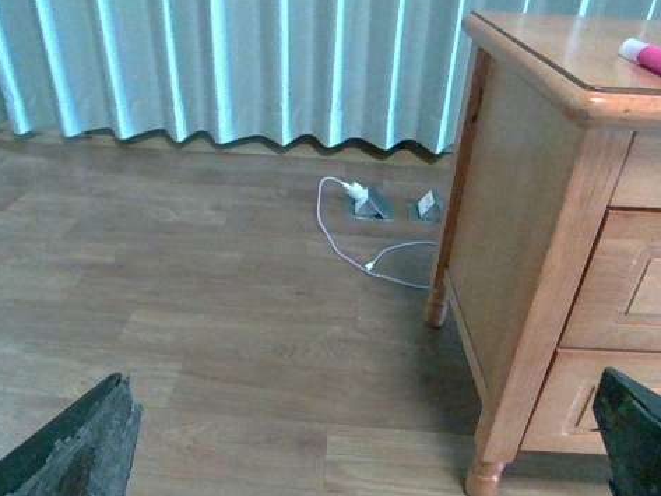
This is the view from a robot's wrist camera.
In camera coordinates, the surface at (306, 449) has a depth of 30 in.
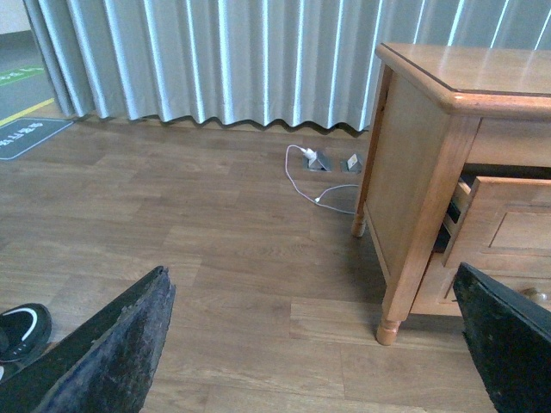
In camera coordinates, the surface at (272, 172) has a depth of 54 in.
